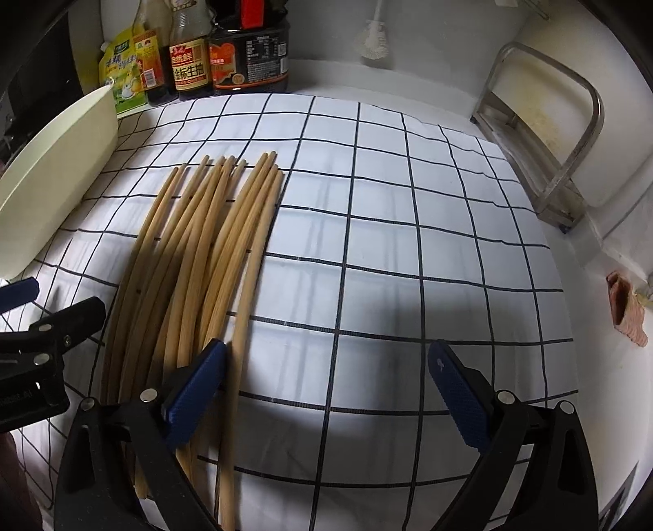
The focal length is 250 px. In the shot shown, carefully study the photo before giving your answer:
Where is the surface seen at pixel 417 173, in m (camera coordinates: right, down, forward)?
(0.073, -0.086, 0.185)

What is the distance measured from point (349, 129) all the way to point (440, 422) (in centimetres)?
23.3

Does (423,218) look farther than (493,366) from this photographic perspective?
Yes

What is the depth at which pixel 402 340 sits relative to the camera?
4.94 inches

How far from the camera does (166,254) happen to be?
5.19 inches

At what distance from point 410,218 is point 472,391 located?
12.5cm

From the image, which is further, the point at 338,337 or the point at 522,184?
the point at 522,184

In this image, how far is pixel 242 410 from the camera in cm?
10.2

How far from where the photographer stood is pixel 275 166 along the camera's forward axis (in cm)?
17.4

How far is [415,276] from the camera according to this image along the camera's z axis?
14.4 centimetres

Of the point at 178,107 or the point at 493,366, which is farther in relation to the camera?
the point at 178,107

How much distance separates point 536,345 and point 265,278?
0.588 feet

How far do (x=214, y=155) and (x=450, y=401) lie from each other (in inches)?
9.29

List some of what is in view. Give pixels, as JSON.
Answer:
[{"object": "pink rag", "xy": [624, 310]}, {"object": "metal rack", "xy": [547, 135]}]

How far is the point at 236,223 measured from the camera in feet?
0.48

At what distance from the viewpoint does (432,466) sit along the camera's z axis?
9.3cm

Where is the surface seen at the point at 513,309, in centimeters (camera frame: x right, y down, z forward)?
(12.4, 2.0, 13.3)

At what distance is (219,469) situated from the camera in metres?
0.08
